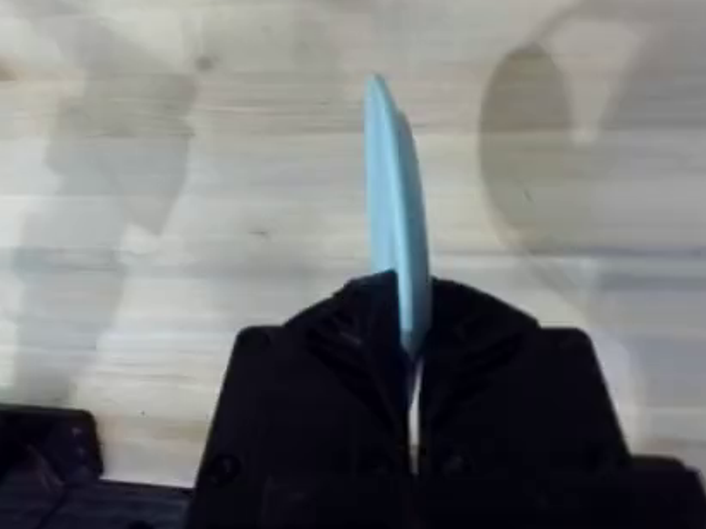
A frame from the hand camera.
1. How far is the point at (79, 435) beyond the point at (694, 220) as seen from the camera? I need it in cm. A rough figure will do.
19 cm
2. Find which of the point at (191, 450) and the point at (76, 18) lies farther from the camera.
the point at (191, 450)
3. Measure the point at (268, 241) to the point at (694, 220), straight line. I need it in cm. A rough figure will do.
31 cm
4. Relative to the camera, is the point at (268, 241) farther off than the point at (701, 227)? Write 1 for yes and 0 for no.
1
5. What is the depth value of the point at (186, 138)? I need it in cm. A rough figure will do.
48 cm
